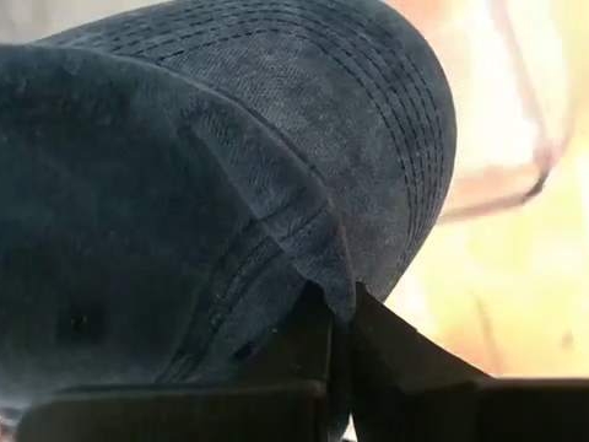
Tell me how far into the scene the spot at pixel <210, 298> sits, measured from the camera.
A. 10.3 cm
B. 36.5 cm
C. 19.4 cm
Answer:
A. 10.3 cm
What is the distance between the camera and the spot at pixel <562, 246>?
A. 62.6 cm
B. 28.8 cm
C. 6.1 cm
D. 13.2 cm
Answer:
B. 28.8 cm
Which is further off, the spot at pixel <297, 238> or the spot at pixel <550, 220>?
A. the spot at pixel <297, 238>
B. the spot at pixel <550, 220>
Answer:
B. the spot at pixel <550, 220>
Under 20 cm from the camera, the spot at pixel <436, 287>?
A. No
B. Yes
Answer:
A. No
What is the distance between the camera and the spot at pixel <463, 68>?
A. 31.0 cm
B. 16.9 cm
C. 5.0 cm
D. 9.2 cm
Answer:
A. 31.0 cm
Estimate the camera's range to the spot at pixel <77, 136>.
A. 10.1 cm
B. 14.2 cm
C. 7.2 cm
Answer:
A. 10.1 cm
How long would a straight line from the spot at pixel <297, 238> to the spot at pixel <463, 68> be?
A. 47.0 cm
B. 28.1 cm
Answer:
B. 28.1 cm
